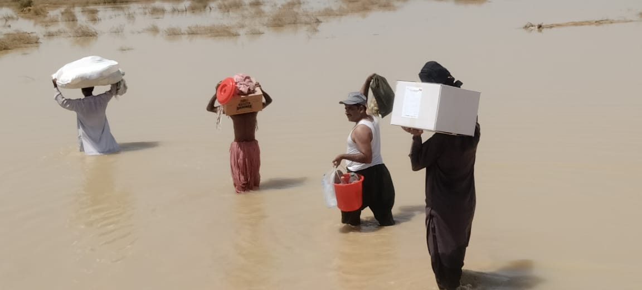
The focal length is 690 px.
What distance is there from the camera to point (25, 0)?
3419cm

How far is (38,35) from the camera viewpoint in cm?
2430

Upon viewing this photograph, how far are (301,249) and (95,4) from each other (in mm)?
34923

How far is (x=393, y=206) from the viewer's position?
5895 millimetres

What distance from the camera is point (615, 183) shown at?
664cm

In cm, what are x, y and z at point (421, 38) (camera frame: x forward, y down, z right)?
(1881, -292, 275)

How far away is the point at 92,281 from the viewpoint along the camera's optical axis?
4.93 meters

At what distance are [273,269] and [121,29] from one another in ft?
71.7

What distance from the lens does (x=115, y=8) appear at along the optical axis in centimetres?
3494

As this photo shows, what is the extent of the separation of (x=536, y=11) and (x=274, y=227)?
2106 centimetres

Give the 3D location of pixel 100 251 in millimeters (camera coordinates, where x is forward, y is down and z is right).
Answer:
(5512, 854, -1773)

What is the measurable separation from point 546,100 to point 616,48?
215 inches

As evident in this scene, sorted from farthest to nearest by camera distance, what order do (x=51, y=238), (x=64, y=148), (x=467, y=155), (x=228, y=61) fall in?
1. (x=228, y=61)
2. (x=64, y=148)
3. (x=51, y=238)
4. (x=467, y=155)

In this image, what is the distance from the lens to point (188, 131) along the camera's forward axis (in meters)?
9.80

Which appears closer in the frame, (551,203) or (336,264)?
(336,264)

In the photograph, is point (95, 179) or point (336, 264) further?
point (95, 179)

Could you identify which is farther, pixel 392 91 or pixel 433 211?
pixel 392 91

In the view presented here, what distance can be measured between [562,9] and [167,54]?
47.3 ft

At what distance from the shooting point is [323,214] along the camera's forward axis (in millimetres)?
6176

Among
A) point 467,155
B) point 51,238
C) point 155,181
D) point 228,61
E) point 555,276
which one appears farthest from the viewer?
point 228,61

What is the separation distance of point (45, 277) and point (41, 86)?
386 inches

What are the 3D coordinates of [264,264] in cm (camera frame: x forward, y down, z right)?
(513, 89, -42)

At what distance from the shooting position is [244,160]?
6684 mm
